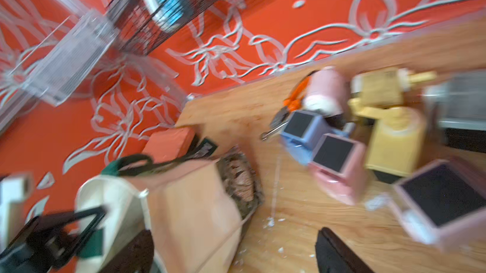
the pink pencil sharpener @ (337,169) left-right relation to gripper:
Right
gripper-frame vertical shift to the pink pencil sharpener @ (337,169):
Down: 0.070 m
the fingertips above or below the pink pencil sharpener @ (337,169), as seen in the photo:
Below
